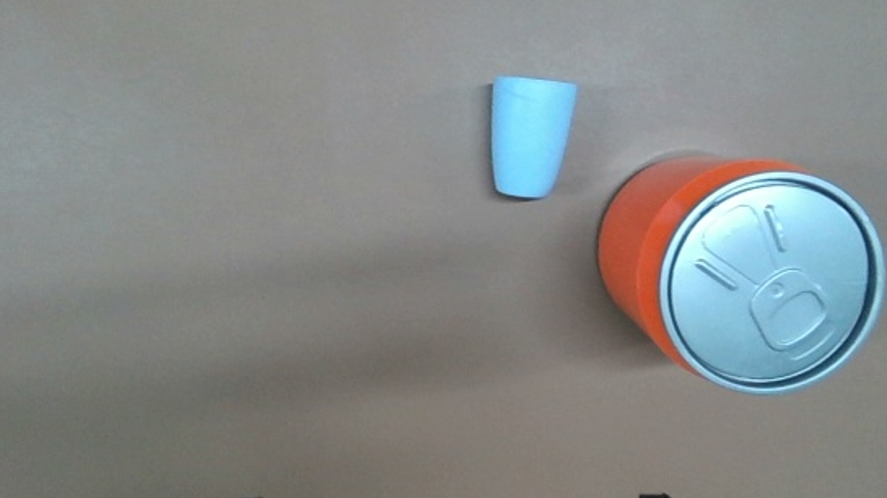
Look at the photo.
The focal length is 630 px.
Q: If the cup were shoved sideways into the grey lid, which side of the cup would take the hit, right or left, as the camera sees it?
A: right
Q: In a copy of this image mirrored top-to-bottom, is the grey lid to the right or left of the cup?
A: right
